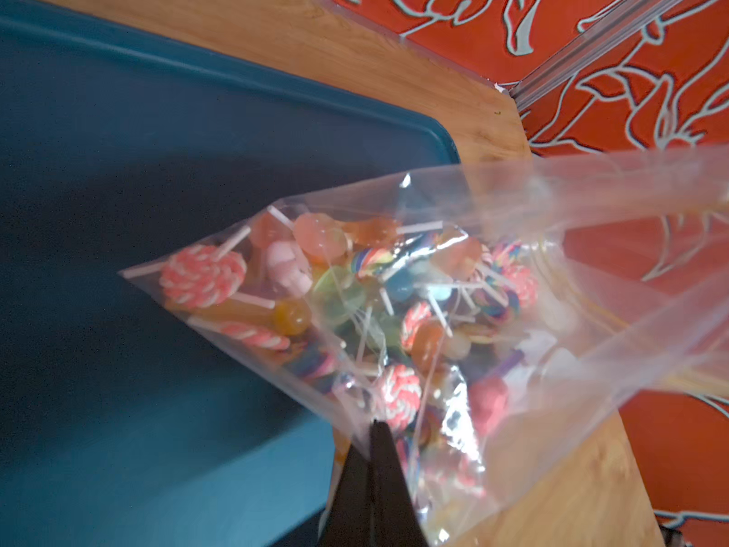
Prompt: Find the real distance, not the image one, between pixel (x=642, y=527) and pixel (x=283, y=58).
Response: 65.4 centimetres

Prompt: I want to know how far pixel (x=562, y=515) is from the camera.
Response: 31.0 centimetres

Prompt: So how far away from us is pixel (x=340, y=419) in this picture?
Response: 10.0 centimetres

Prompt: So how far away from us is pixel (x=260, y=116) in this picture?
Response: 21.0 centimetres

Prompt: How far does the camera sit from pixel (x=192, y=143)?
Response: 17.9 centimetres

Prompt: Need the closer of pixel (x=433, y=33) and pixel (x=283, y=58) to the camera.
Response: pixel (x=283, y=58)

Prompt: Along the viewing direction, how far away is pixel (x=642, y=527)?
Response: 40.2 centimetres

